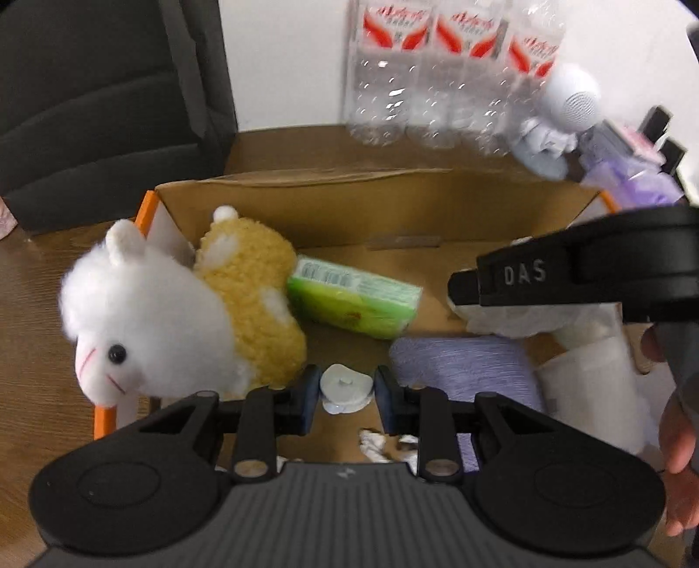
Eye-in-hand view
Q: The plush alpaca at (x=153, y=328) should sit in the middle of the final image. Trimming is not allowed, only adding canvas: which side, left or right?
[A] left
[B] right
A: [A]
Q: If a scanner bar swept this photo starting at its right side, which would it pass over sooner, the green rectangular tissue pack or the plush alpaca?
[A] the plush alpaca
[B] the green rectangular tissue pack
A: [B]
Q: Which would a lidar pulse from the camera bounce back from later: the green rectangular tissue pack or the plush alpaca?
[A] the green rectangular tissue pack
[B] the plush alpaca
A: [A]
